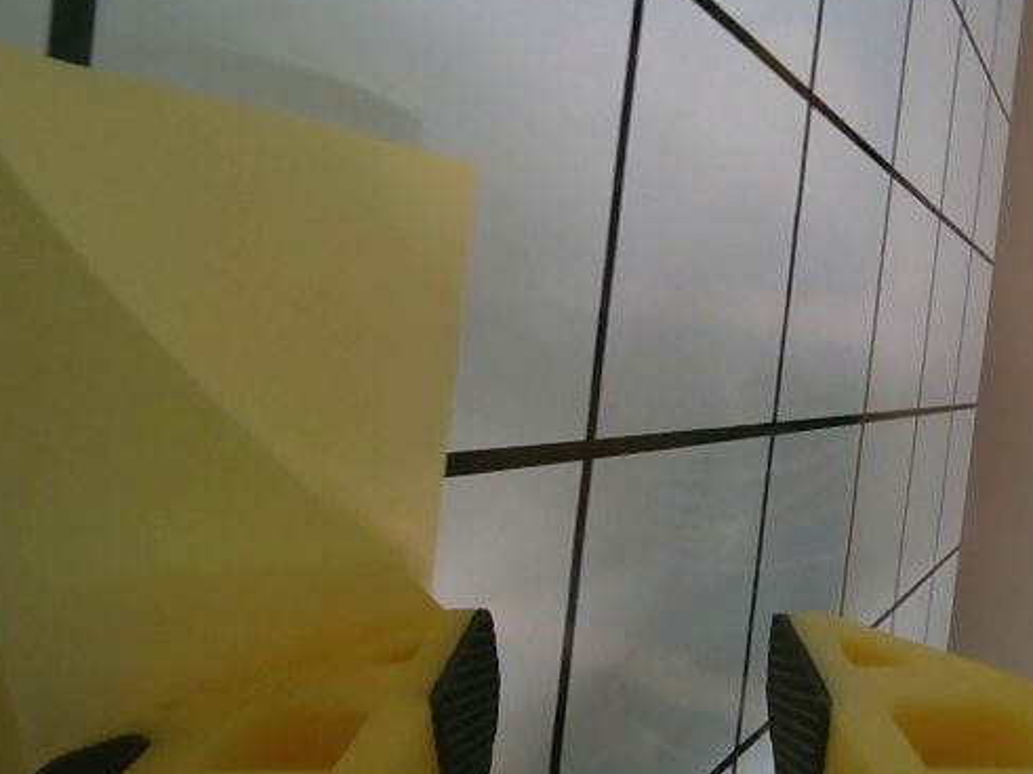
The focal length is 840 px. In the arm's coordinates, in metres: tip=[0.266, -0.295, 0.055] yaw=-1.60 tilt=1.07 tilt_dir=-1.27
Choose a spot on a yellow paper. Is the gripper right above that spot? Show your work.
Yellow paper: at (207, 293)
Spot straight below the gripper: (423, 583)
Error right in the picture ~ -0.025 m
Error up in the picture ~ 0.040 m
Picture right, in the arm's axes = (cos(yaw), sin(yaw)) = (cos(-1.60), sin(-1.60)) = (-0.029, -1.000)
Picture up, in the arm's axes = (-sin(yaw), cos(yaw)) = (1.000, -0.029)
Move = error right * picture right + error up * picture up = -0.025 * (-0.029, -1.000) + 0.040 * (1.000, -0.029) = (0.041, 0.024) m
Target = tip + move = (0.266, -0.295) + (0.041, 0.024) = (0.307, -0.271) m
Distance to move = sqrt(0.041**2 + 0.024**2) = 0.048 m
Lined up (within 0.02 m)? 0.048 >= 0.02, so no
